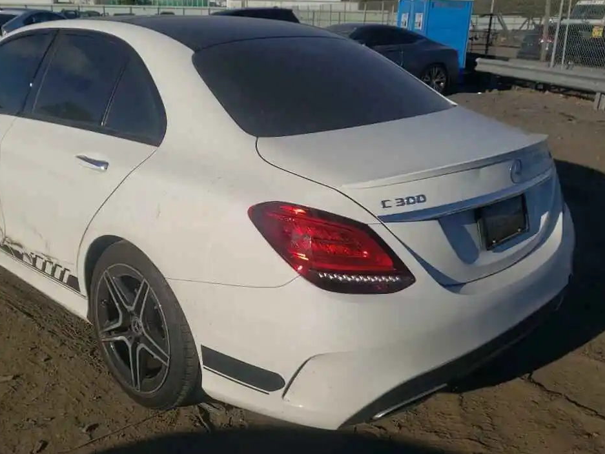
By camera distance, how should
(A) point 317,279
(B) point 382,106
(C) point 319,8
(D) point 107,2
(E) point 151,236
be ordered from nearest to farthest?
(A) point 317,279 → (E) point 151,236 → (B) point 382,106 → (C) point 319,8 → (D) point 107,2

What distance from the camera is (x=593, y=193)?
243 inches

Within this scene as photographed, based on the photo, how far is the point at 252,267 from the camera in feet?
7.38

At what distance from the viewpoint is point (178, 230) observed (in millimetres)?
2469

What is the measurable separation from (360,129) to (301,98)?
324mm

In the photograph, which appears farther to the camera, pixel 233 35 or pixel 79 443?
pixel 233 35

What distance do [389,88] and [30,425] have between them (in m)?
2.28

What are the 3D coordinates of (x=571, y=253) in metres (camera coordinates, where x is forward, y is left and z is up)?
(3.08, -1.22, -0.12)

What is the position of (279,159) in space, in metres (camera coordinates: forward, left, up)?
(2.42, 0.09, 0.25)

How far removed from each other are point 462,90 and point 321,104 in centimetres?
1310

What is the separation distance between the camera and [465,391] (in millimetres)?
3135

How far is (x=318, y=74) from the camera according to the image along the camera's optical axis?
3142mm

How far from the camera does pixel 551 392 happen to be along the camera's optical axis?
3131 millimetres

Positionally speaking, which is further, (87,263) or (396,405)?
(87,263)

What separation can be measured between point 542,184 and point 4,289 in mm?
3172

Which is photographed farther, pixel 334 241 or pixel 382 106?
pixel 382 106

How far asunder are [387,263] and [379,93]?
1222 millimetres

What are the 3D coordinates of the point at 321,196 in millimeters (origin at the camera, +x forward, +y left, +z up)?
(2235, -64, 105)

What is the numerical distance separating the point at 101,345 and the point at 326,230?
4.69 ft

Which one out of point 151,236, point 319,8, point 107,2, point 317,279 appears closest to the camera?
point 317,279

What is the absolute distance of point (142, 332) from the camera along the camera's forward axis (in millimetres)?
2787

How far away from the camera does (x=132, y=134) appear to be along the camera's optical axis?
9.49 ft

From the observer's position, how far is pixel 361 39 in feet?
42.0
